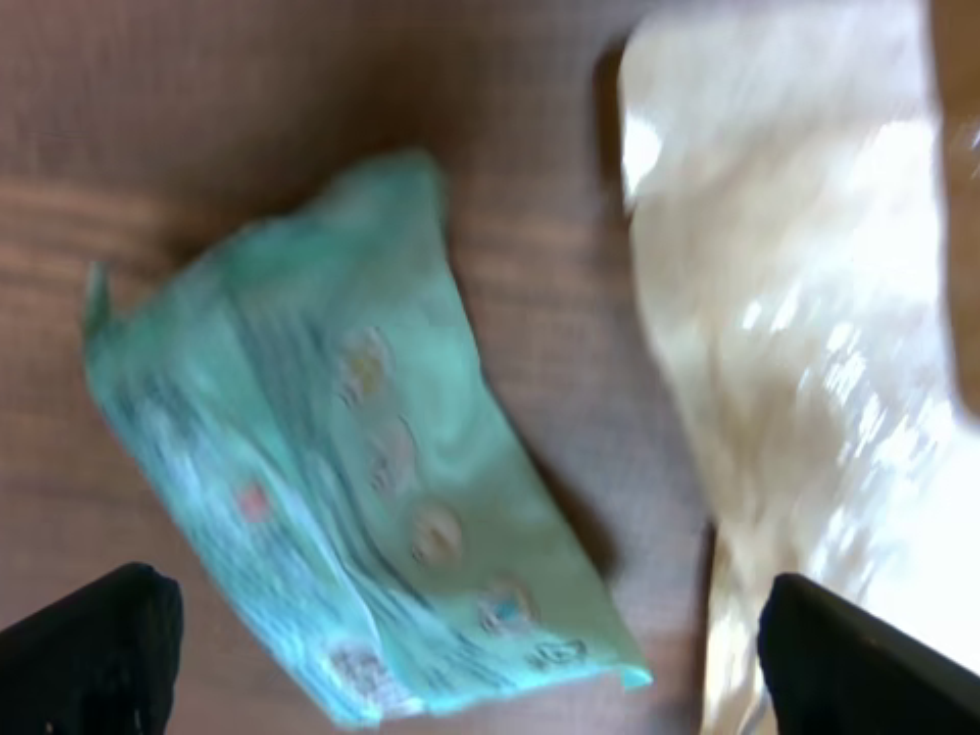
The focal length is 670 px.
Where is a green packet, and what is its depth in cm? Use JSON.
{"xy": [295, 399], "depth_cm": 11.3}
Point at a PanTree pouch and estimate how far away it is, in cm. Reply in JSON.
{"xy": [876, 258], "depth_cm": 9.8}
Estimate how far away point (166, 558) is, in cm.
16.8
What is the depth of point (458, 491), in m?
0.130
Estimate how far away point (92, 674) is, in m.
0.080
